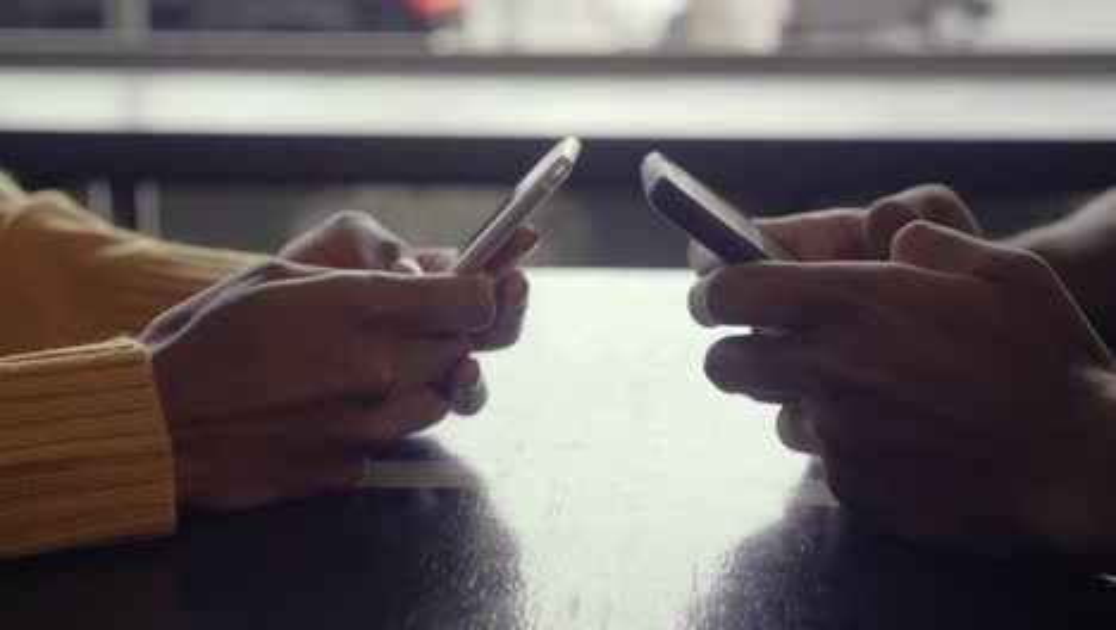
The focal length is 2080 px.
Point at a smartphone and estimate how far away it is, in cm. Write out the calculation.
Location: (707, 213)
Edges: (642, 168), (792, 258)
Apparent span = sqrt((792 - 642)^2 + (258 - 168)^2) = 175 px
Actual span: about 6.8 cm
Depth = focal length * actual span / apparent span = 2080 * 6.8 / 175 = 80.8 cm
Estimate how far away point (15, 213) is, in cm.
104.9
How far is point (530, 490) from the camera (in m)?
0.850
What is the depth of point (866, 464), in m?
0.808
